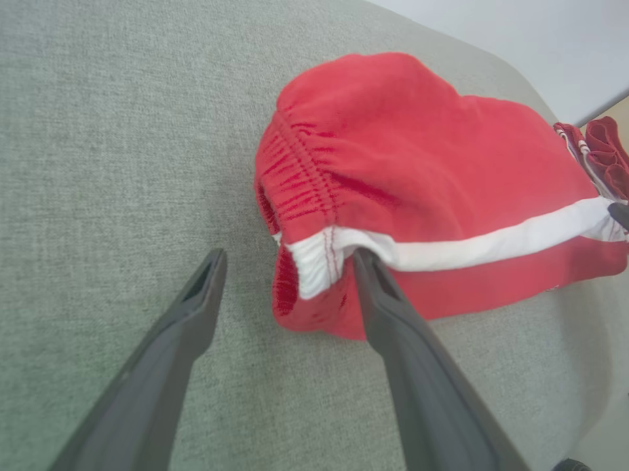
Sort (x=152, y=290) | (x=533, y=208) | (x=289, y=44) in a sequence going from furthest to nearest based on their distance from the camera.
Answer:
(x=289, y=44) > (x=533, y=208) > (x=152, y=290)

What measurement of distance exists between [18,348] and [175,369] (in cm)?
6.5

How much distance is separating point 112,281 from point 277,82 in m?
0.153

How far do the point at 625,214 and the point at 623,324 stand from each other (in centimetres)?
14.2

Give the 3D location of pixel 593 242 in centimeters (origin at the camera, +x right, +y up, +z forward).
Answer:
(20.8, -0.5, 24.8)

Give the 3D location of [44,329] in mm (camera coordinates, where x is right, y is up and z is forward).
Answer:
(-88, -31, 93)

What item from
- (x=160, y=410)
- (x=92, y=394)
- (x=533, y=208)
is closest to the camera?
(x=160, y=410)

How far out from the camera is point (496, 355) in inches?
8.06

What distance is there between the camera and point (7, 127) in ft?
0.362

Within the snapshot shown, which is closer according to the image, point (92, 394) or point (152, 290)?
point (92, 394)

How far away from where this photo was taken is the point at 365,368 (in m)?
0.151

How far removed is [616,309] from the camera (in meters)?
0.321

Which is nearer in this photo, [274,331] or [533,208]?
[274,331]

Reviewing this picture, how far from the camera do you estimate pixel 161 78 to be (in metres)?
0.157

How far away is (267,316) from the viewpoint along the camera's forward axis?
134 mm

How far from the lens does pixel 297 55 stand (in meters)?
0.228

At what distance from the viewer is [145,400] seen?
5.8 cm

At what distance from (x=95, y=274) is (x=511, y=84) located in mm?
553

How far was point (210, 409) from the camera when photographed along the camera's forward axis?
0.111 meters

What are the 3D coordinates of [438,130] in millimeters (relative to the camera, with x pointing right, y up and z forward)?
(60, 51, 162)

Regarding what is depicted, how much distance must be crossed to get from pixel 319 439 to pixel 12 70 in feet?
0.659

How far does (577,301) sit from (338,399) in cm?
26.3
